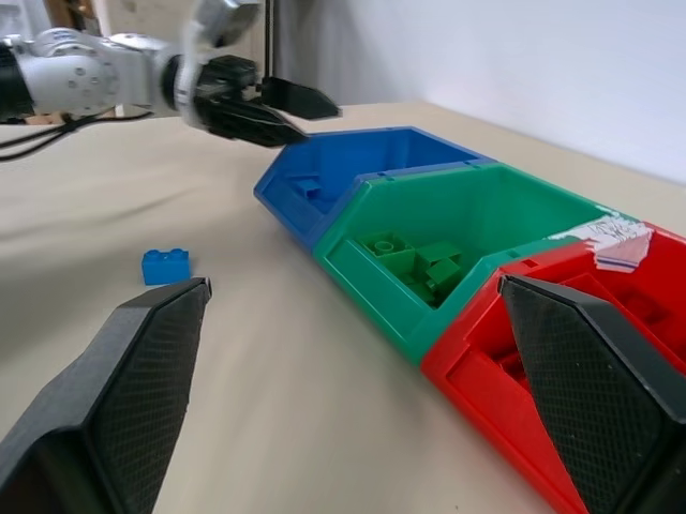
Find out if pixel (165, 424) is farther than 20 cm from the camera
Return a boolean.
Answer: false
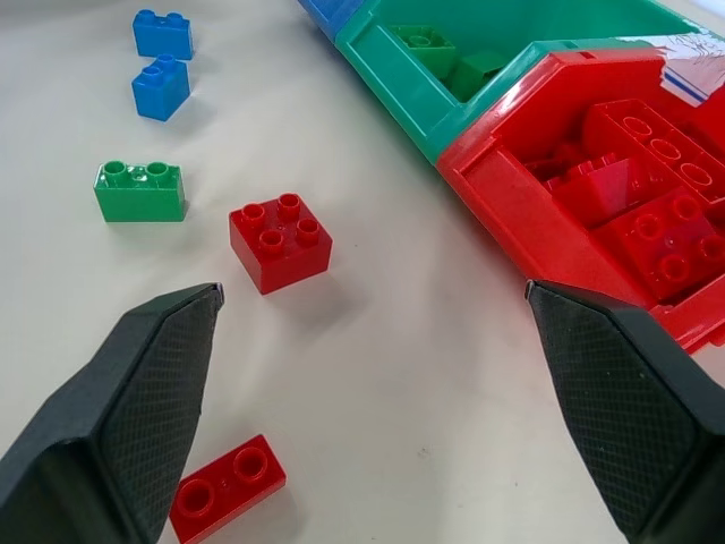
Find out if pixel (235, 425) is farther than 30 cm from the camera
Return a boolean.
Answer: false
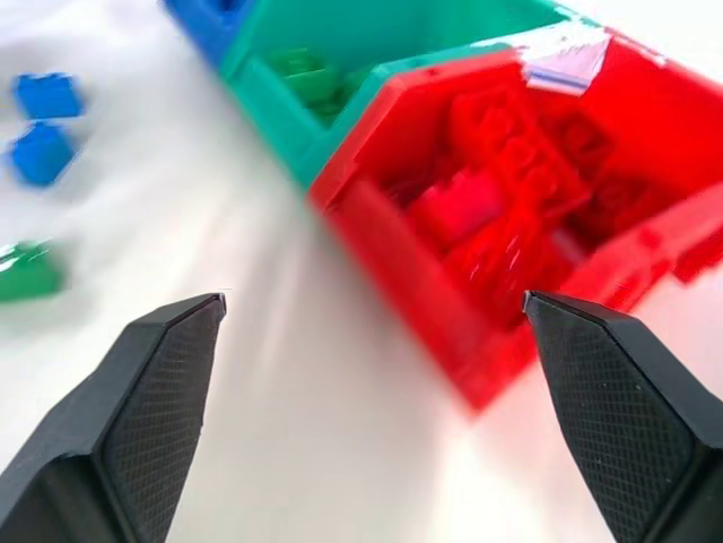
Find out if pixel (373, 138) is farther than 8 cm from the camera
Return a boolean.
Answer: true
